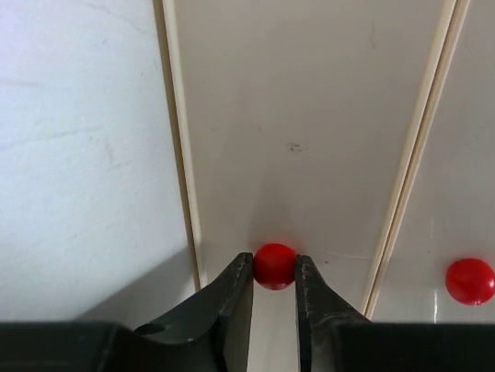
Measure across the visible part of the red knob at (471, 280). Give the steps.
Actual size ~ 1.8 cm
Opposite edges: (471, 258), (471, 305)
Size in the image = 305 - 258 = 47 px
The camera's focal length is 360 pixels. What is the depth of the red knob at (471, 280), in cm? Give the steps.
Distance from the camera = focal length * actual size / size in the image = 360 * 1.8 / 47 = 13.8 cm
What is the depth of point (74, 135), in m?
0.070
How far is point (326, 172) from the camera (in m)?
0.122
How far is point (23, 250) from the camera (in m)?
0.062
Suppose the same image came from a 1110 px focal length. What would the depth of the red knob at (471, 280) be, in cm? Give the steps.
Distance from the camera = focal length * actual size / size in the image = 1110 * 1.8 / 47 = 42.5 cm
